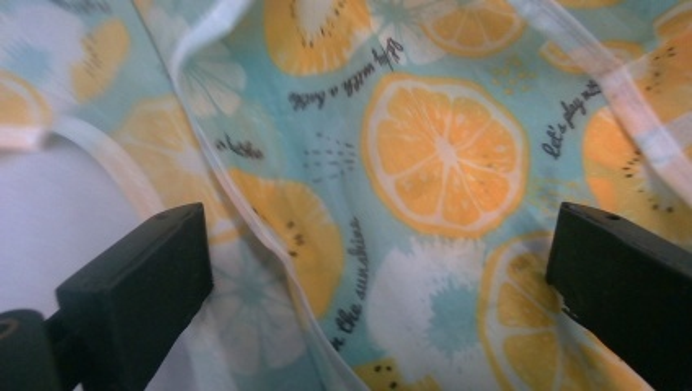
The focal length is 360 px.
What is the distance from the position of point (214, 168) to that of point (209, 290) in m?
0.032

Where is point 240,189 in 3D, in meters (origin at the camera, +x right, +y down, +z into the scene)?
(-0.028, -0.001, 0.093)

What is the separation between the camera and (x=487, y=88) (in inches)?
4.25

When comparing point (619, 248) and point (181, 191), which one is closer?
point (619, 248)

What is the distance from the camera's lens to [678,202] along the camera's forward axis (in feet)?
0.305

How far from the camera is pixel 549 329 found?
8.4 centimetres

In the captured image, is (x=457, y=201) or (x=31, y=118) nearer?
(x=457, y=201)

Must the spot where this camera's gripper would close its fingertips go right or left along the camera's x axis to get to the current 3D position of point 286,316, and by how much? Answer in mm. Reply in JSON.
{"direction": "left", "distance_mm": 25}

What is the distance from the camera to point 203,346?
0.089m

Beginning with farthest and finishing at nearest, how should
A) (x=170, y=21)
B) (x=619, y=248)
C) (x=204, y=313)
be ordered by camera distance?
1. (x=170, y=21)
2. (x=204, y=313)
3. (x=619, y=248)

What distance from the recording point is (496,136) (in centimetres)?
10.3

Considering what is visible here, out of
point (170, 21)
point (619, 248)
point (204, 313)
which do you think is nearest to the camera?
point (619, 248)

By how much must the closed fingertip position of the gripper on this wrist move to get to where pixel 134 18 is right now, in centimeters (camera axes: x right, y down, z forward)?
(-7.8, -6.5, 0.3)

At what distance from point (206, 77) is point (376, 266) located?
0.073 m

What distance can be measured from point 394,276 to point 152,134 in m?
0.076

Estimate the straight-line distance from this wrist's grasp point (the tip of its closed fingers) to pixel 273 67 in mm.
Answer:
58

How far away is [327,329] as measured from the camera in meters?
0.091

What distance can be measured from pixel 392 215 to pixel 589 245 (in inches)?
1.75

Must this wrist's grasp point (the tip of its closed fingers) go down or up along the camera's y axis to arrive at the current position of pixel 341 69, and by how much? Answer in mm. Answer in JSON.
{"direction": "up", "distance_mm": 45}

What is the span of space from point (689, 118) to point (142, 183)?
153 millimetres

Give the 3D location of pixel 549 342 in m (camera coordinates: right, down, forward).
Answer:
(0.049, 0.036, 0.085)

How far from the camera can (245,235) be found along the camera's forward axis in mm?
92

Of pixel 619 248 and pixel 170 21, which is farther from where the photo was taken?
pixel 170 21

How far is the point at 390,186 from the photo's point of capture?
9.7cm

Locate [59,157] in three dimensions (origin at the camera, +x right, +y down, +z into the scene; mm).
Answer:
(-92, -12, 113)

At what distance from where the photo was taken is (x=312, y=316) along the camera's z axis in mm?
93

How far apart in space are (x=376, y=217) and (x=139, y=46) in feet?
0.296
